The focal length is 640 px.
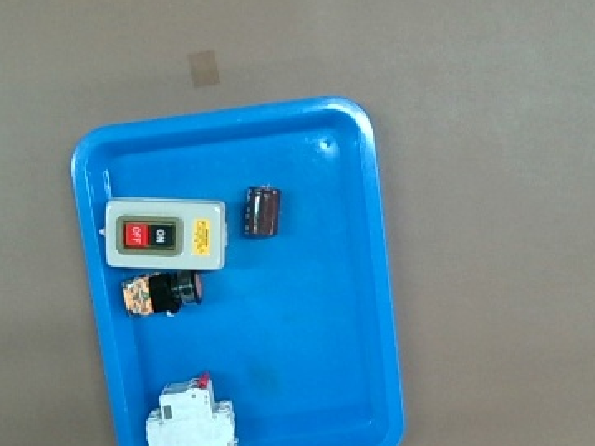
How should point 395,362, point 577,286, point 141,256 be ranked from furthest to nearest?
1. point 577,286
2. point 395,362
3. point 141,256

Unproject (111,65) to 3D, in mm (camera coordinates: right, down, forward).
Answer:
(-165, -138, 577)

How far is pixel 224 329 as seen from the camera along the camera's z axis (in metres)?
0.594

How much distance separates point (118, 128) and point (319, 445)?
34.0 cm

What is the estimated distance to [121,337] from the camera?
56.8cm

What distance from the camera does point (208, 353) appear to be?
594 millimetres

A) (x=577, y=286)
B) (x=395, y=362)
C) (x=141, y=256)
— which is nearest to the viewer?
(x=141, y=256)

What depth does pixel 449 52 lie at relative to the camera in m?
0.594

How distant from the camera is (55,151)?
57.8 centimetres

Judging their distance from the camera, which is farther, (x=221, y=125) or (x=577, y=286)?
(x=577, y=286)

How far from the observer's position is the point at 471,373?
61.1 cm

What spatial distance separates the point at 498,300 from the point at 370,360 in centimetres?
13.3

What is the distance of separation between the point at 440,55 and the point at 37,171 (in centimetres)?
37.6

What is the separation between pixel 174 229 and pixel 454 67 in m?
0.288

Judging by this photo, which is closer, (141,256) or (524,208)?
(141,256)

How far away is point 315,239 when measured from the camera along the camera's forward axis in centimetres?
59.4

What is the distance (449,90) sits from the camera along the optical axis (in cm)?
59.6

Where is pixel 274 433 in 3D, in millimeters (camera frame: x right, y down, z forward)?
(-22, 202, 599)

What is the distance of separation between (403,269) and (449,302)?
0.180 ft

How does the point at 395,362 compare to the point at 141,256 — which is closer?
the point at 141,256

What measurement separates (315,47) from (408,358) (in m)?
0.298

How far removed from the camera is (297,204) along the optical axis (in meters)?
0.591

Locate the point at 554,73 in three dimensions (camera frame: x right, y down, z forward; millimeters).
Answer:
(230, -132, 600)
